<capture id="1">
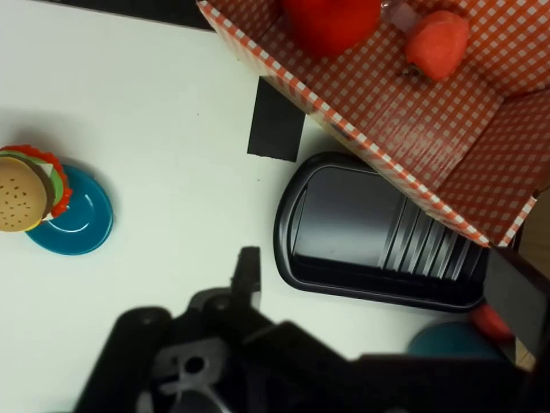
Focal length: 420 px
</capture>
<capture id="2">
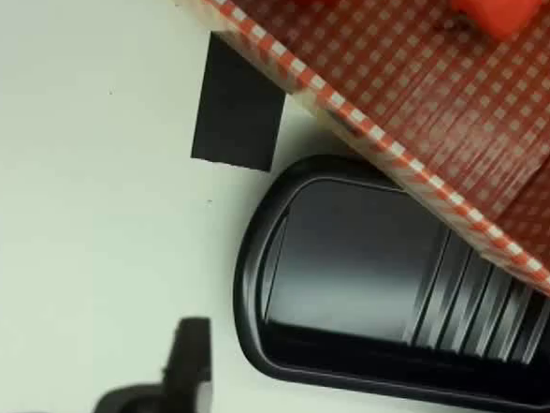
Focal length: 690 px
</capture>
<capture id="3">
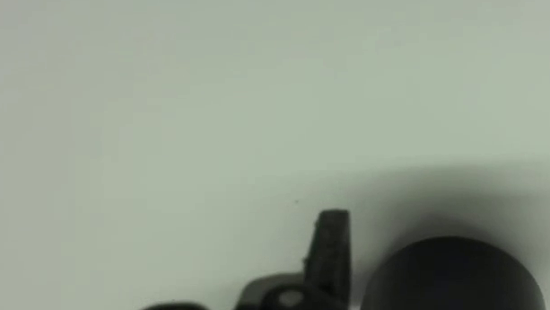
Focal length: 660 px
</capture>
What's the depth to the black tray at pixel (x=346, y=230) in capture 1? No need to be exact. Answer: 447 mm
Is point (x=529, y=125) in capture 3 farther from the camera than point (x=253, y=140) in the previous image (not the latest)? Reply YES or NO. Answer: NO
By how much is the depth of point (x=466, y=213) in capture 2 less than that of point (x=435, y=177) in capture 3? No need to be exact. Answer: 64 mm
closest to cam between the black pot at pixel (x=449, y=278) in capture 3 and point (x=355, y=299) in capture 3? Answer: the black pot at pixel (x=449, y=278) in capture 3
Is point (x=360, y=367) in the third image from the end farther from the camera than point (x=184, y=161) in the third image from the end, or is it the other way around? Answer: point (x=184, y=161) in the third image from the end
